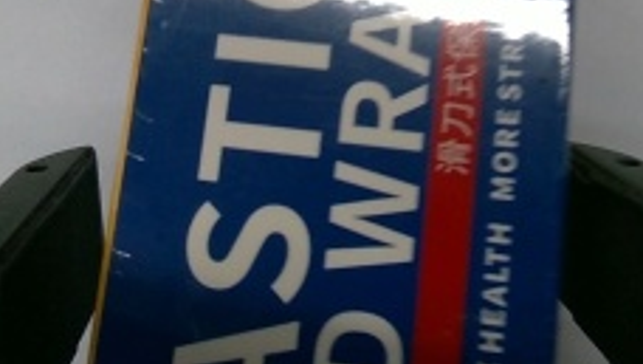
distance camera the point at (630, 289)
In m, please. Round it.
Answer: 0.08m
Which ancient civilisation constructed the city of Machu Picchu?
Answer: The Inca civilisation
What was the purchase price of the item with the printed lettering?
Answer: The purchase price cannot be determined from the photo.
From where this photo was taken, how far away is the point at (438, 91) in m? Round it.
Answer: 0.08m
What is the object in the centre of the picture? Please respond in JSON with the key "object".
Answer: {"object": "blue printed box"}
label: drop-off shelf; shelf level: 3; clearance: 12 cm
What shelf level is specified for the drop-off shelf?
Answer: The specified shelf level is 3.
In this picture, how far from the camera is the point at (353, 100) in m? Round it.
Answer: 0.08m
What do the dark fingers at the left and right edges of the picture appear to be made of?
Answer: They appear to be made of black plastic or a similar rigid material.
Find the distance between the box at (353, 150) and the camera. In m, please. Round it.
Answer: 0.08m
